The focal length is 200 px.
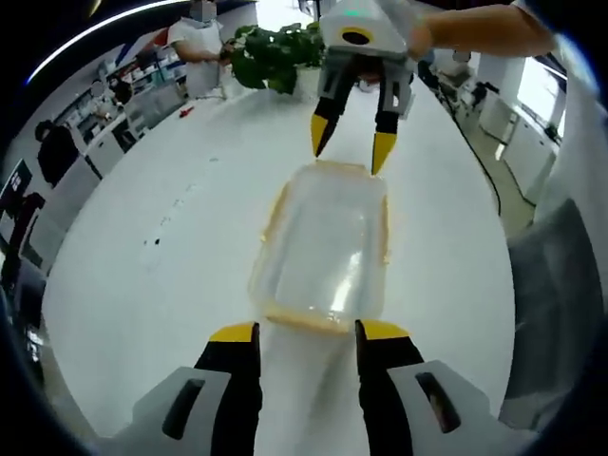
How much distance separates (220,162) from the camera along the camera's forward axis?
1.211 feet

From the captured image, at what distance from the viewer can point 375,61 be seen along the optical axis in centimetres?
15.1

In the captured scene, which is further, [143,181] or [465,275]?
[143,181]

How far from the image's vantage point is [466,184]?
0.305m

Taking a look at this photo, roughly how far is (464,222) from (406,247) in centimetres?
13.0

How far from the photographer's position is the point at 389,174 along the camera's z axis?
1.051 feet

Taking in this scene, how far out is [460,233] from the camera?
0.246m

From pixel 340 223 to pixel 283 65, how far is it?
47.7cm

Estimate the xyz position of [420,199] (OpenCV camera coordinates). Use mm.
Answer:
(178, -47, 286)

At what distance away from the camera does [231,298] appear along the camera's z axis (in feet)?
0.701

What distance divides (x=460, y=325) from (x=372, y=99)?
66.0 cm

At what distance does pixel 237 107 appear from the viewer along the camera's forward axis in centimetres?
55.9

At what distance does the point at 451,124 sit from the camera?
0.466 m

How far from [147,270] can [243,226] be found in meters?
0.179

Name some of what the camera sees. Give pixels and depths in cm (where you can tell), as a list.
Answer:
- green leafy plant (275,52)
- clear plastic food container (326,247)
- white table (142,275): 23.0 cm

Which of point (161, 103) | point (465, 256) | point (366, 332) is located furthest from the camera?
point (161, 103)

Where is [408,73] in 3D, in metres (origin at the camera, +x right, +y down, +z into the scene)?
(0.097, -0.150, 0.133)

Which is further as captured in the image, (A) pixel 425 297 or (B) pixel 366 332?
(A) pixel 425 297
